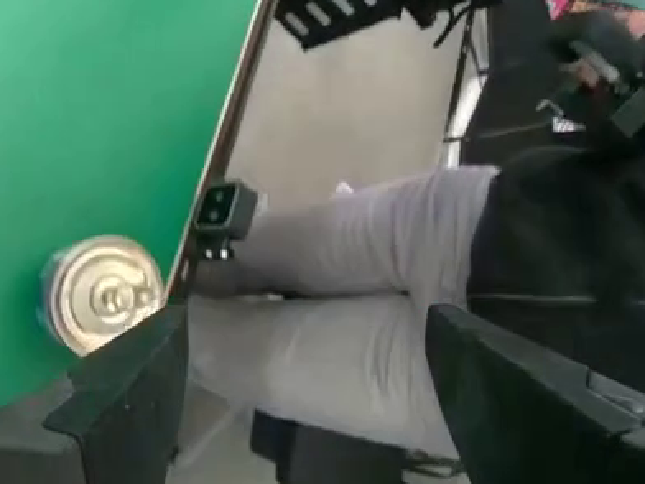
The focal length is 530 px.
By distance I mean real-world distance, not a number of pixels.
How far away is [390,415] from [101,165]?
1.493ft

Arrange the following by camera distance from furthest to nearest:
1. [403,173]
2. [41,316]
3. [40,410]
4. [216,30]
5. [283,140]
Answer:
1. [403,173]
2. [283,140]
3. [216,30]
4. [41,316]
5. [40,410]

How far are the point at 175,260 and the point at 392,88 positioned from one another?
1.929 meters

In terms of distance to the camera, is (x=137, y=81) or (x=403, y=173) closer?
(x=137, y=81)

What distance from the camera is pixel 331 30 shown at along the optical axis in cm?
80.1

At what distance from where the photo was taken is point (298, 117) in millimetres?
1760

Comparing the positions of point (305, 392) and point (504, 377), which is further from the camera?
point (305, 392)

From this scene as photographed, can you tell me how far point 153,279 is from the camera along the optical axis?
37.7 centimetres

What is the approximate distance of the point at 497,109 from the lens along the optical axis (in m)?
2.685

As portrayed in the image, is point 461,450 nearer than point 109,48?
Yes

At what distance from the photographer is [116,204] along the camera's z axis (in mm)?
400

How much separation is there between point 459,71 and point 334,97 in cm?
106.5

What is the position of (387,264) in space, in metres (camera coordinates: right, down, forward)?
(0.082, 0.028, 0.705)

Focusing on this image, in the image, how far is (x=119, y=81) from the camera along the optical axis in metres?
0.407

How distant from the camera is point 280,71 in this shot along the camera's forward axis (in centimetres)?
170.2

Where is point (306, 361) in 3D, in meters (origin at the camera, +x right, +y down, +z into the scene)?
(-0.023, 0.160, 0.724)

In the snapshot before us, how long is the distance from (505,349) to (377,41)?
2.213 meters

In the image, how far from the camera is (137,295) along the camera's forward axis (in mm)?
366

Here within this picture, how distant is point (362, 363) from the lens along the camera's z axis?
679mm

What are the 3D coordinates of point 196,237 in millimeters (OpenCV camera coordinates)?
(-111, -4, 459)

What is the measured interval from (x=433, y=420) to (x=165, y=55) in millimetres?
487

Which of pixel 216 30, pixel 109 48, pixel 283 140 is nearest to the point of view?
pixel 109 48

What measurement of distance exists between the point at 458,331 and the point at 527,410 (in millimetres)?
20
